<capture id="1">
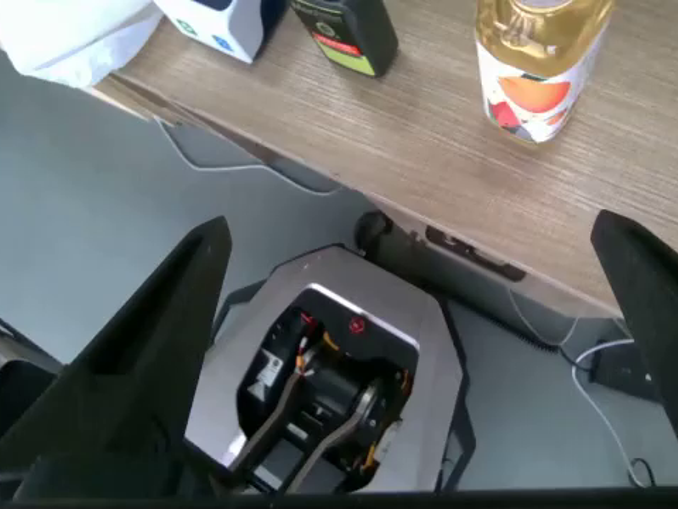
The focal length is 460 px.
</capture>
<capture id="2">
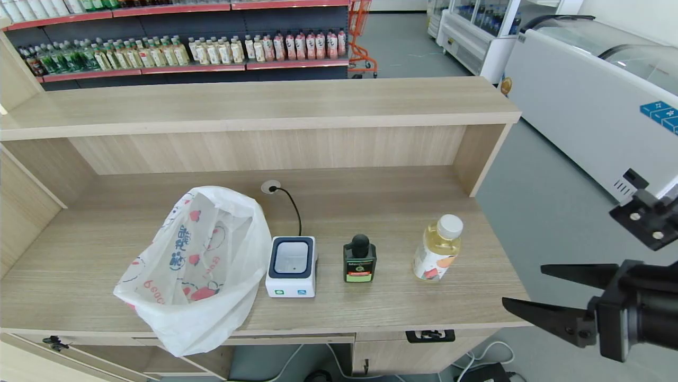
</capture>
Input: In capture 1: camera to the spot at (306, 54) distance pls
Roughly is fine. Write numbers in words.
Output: Forty-three centimetres
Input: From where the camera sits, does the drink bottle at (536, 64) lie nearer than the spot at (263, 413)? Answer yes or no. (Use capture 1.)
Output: Yes
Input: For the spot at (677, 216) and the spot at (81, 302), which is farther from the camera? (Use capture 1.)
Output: The spot at (81, 302)
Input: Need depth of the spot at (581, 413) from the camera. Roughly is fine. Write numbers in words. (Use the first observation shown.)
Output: Ninety-five centimetres
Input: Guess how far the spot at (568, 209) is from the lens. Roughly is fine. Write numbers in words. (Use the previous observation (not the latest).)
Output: Thirty-four centimetres
